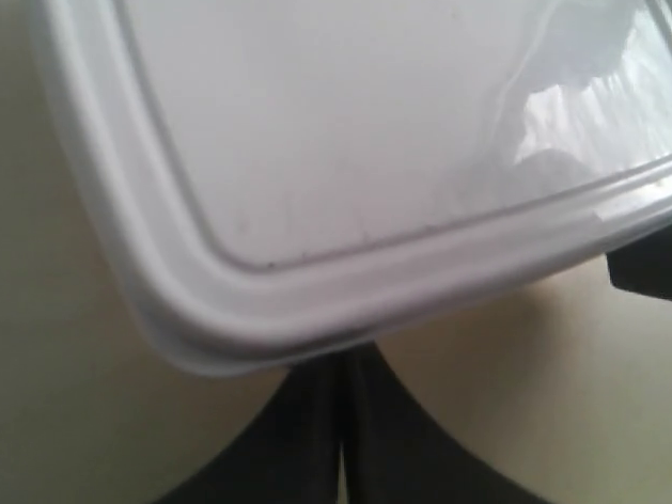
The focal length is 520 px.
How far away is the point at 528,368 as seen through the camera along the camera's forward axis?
7.35 inches

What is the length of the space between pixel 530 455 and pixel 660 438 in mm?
61

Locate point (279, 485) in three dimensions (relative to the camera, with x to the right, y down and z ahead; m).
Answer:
(-0.007, 0.027, 0.063)

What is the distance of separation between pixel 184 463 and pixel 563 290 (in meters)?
0.145

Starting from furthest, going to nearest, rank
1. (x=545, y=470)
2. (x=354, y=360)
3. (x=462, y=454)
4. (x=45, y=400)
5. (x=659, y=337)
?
1. (x=659, y=337)
2. (x=545, y=470)
3. (x=45, y=400)
4. (x=354, y=360)
5. (x=462, y=454)

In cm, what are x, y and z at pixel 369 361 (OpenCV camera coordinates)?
(0.6, 2.0, 9.9)

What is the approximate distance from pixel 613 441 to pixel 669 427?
2.9cm

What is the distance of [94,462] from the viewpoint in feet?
0.429

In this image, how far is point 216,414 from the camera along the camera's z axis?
0.473ft

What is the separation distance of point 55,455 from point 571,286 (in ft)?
0.580

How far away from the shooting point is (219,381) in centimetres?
14.6

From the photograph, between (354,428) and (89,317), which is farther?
(89,317)

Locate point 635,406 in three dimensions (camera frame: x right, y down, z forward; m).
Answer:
(0.111, 0.057, 0.201)

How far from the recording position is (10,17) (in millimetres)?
148

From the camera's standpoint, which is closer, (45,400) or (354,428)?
(354,428)

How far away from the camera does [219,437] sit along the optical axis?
14.3 centimetres

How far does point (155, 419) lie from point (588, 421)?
0.479 feet

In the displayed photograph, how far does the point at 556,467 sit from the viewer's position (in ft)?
0.594

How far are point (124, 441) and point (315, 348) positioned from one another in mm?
64

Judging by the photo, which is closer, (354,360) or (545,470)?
(354,360)

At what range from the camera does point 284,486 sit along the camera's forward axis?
0.207 feet

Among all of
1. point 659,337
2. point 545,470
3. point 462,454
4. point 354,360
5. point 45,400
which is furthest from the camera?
point 659,337

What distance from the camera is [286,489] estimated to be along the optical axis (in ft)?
0.204
